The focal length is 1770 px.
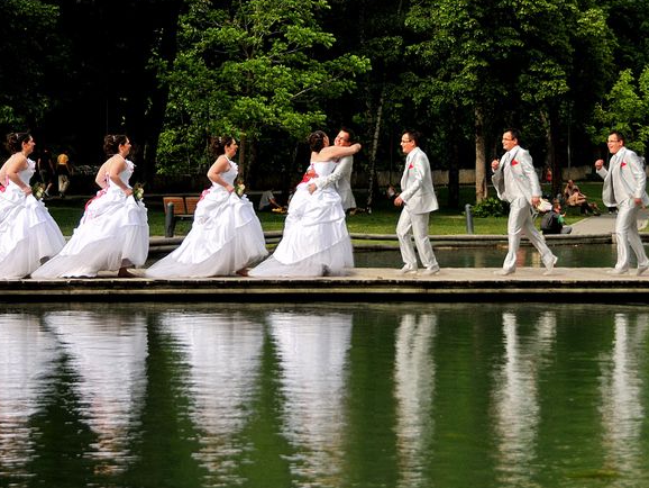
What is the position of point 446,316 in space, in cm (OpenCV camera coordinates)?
(138, 82, 2008)

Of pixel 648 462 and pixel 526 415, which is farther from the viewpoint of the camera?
pixel 526 415

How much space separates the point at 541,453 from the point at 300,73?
47.7m

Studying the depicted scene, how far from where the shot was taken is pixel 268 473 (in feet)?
32.8

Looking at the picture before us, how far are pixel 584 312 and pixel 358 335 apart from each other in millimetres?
3830

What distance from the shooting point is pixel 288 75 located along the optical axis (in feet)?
186

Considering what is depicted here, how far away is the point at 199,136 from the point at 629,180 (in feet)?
144

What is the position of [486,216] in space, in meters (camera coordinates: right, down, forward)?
(5.26, -0.89, 57.35)

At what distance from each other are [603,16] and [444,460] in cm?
5381

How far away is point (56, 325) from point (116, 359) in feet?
11.5

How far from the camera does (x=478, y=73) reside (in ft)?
195

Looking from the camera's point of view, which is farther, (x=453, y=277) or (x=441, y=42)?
(x=441, y=42)

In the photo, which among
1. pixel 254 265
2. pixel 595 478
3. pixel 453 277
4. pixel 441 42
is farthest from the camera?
pixel 441 42

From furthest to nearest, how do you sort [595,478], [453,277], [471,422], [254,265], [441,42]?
[441,42] > [254,265] > [453,277] > [471,422] > [595,478]

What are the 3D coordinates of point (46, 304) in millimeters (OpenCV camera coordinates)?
(-3469, 750, 22024)

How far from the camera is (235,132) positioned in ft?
182

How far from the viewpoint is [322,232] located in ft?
78.2

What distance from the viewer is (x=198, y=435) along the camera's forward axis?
11.4m

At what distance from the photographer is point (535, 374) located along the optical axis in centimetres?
1443

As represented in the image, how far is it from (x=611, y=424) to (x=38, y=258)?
13593 millimetres

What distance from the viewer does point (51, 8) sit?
162 ft

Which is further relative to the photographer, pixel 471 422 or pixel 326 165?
pixel 326 165

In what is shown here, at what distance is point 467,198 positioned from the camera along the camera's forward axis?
3014 inches
